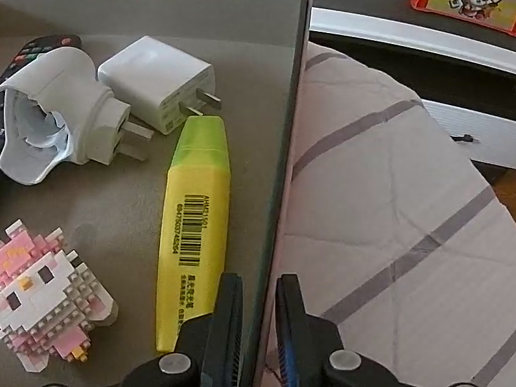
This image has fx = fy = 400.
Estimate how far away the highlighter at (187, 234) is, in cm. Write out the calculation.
True size: about 2.6 cm
Edges: (160, 232), (228, 237)
Size in the image = sqrt((228 - 160)^2 + (237 - 232)^2) = 68 px
Depth = focal length * true size / size in the image = 400 * 2.6 / 68 = 15.3 cm
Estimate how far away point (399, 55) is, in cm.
88.0
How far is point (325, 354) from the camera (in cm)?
8.0
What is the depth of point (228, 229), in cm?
16.1
